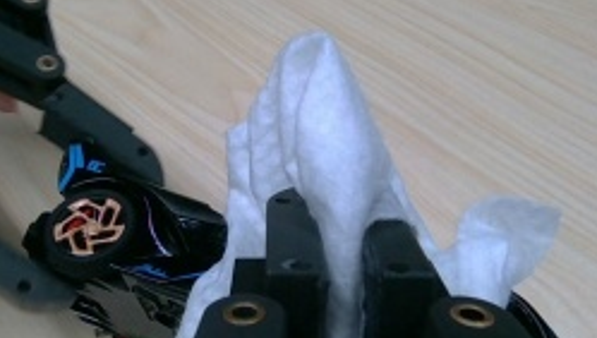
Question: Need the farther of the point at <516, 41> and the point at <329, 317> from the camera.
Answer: The point at <516, 41> is deeper.

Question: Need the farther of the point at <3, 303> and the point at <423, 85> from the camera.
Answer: The point at <423, 85> is deeper.

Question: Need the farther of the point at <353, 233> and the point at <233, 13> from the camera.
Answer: The point at <233, 13> is deeper.

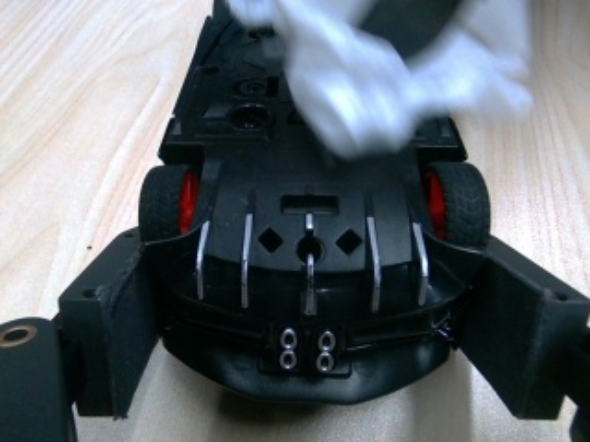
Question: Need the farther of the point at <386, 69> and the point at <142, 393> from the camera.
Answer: The point at <142, 393> is deeper.

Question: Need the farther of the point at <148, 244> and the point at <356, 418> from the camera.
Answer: The point at <356, 418> is deeper.

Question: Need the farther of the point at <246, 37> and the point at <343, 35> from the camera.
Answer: The point at <246, 37> is deeper.

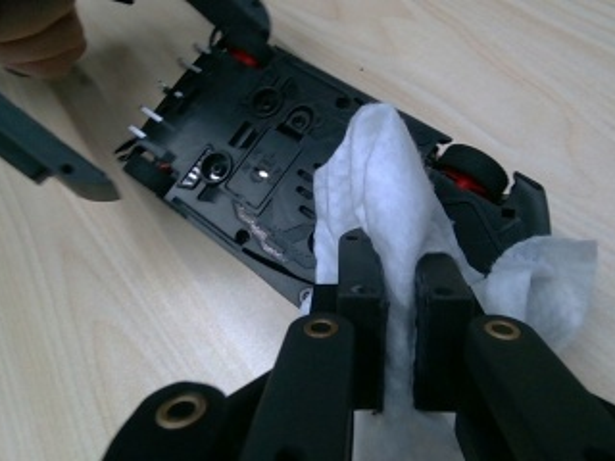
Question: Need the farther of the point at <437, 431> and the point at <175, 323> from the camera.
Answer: The point at <175, 323> is deeper.

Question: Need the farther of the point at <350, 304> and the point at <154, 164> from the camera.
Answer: The point at <154, 164> is deeper.

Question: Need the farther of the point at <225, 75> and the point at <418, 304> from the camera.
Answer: The point at <225, 75> is deeper.

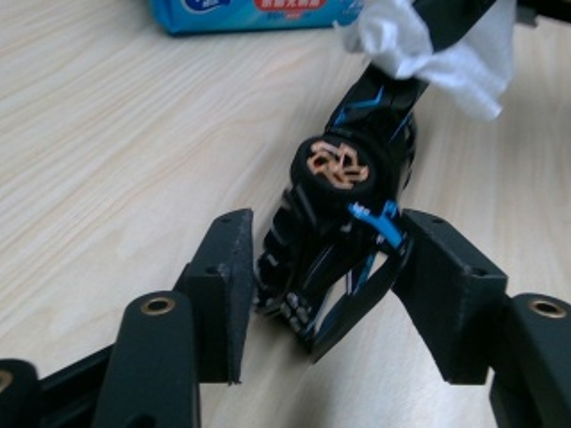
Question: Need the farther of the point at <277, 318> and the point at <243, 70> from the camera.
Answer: The point at <243, 70> is deeper.

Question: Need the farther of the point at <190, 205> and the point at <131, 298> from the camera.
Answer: The point at <190, 205> is deeper.

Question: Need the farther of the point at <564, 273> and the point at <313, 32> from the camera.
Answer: The point at <313, 32> is deeper.

